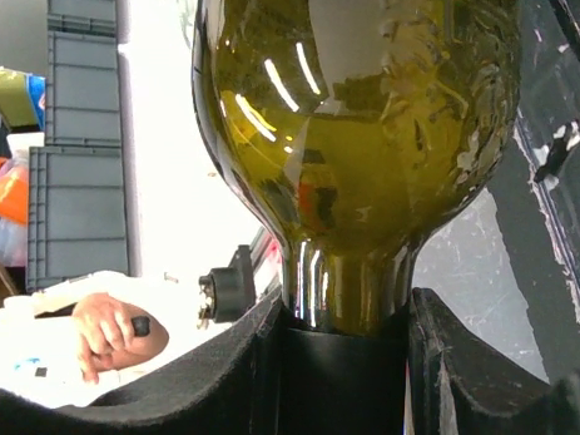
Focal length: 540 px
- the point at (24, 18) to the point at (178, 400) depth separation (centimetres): 82.4
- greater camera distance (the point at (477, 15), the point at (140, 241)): point at (140, 241)
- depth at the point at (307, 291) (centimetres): 11.7
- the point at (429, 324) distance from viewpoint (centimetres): 10.7
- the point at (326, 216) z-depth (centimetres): 10.7
